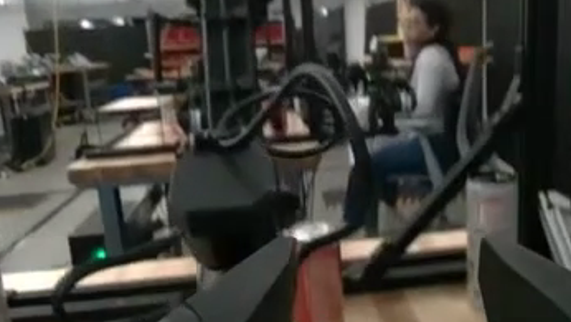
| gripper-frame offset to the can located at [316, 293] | left: 0.041 metres; down: 0.248 metres; forward: 0.373 metres |
